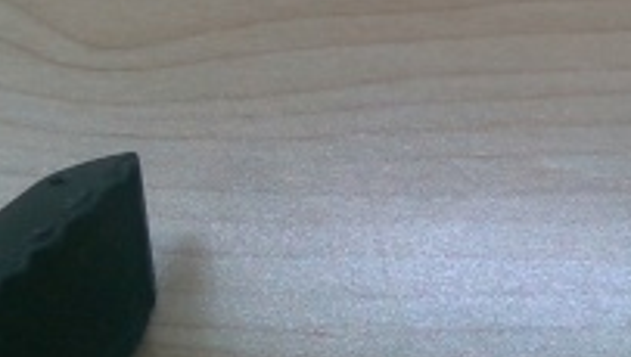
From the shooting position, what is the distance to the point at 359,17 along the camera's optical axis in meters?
0.12

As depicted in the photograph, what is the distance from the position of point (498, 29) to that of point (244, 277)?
0.204 feet

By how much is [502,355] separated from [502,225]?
20 mm

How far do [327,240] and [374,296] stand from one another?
0.038ft

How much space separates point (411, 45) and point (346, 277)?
43mm

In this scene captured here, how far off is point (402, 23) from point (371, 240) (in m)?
0.04

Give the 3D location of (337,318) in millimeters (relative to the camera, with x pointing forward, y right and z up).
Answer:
(103, 4, -21)

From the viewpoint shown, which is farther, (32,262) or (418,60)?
(418,60)

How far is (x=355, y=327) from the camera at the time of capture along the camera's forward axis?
0.10 meters

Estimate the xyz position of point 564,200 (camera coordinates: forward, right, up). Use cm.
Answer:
(10.6, 4.0, -0.4)

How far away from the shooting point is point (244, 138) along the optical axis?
116mm

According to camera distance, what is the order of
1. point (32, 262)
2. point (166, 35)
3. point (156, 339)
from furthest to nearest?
point (166, 35) → point (156, 339) → point (32, 262)

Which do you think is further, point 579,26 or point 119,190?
point 579,26

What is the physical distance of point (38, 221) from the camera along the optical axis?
73mm

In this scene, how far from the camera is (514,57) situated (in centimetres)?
11.6

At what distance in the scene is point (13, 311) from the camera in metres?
0.07

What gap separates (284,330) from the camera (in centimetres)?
10.4

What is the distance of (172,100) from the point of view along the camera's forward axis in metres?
0.12

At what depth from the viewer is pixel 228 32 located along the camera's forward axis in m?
0.12

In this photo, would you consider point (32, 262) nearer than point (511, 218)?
Yes

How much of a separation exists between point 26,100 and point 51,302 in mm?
63

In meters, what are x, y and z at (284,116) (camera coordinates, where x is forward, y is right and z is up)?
(0.117, -0.005, 0.011)

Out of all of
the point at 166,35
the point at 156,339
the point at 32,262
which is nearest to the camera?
the point at 32,262
